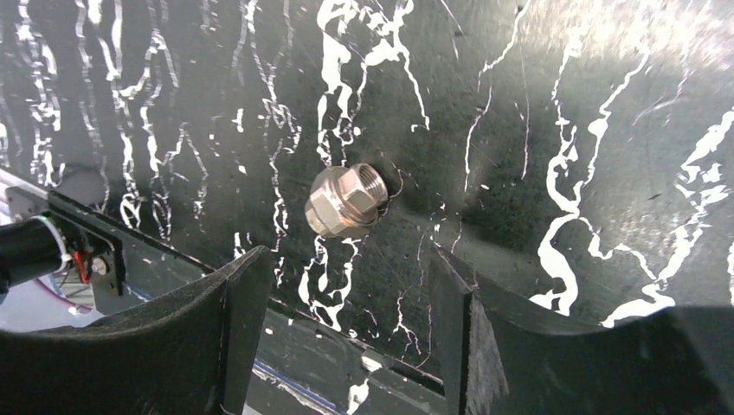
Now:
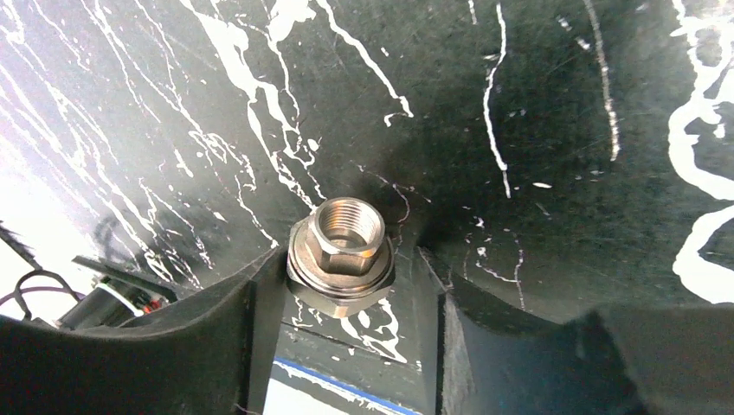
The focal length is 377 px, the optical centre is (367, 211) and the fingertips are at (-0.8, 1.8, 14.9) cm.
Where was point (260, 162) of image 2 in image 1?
[308, 134]
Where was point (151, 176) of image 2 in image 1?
[198, 124]
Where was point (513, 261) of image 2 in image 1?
[454, 237]
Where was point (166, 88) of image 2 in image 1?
[267, 65]
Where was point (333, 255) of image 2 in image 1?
[356, 190]
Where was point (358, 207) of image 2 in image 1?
[376, 175]
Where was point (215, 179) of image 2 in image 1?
[261, 138]
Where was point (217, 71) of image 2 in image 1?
[316, 67]
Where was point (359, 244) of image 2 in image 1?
[372, 195]
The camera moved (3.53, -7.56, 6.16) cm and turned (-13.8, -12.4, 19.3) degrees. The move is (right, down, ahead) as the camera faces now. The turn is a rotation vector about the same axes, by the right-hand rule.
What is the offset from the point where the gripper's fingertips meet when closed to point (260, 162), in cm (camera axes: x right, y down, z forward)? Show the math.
Match in image 1: (308, 134)
Lens distortion: small
Without the rotation = (308, 134) rotated by (13.8, 12.4, -19.3) degrees = (348, 49)
Disparity in y = 49 - 162 = -113 px
Pixels from centre = 49 - 211 = -162 px
Depth = (focal length * move down - pixels from centre * move ahead) / disparity = (377 * (-7.56) - (-162) * 6.16) / (-113) = (-2850.12 - (-997.92)) / (-113) = -1852.2 / (-113) = 16.4 cm
Right of the camera = (x - centre x) * depth / focal length = (260 - 367) * 16.4 / 377 = -4.7 cm
Down from the camera = (y - centre y) * depth / focal length = (162 - 211) * 16.4 / 377 = -2.1 cm
Offset = (right, down, depth) - fingertips = (-4.7, -2.1, 16.4) - (-0.8, 1.8, 14.9) = (-3.9, -3.9, 1.5) cm
Would closing now pinch that exact spot? no
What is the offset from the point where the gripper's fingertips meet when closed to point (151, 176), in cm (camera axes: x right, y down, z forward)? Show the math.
Match in image 1: (198, 124)
Lens distortion: small
Without the rotation = (198, 124) rotated by (13.8, 12.4, -19.3) degrees = (246, 83)
Disparity in x = 246 - 151 = 95 px
Pixels from centre = 246 - 367 = -121 px
Depth = (focal length * move right - pixels from centre * move ahead) / disparity = (377 * 3.53 - (-121) * 6.16) / 95 = (1330.81 - (-745.36)) / 95 = 2076.17 / 95 = 21.9 cm
Right of the camera: about -12.7 cm
Down from the camera: about -2.0 cm
Offset = (right, down, depth) - fingertips = (-12.7, -2.0, 21.9) - (-0.8, 1.8, 14.9) = (-11.9, -3.8, 7.0) cm
Would closing now pinch that exact spot? no
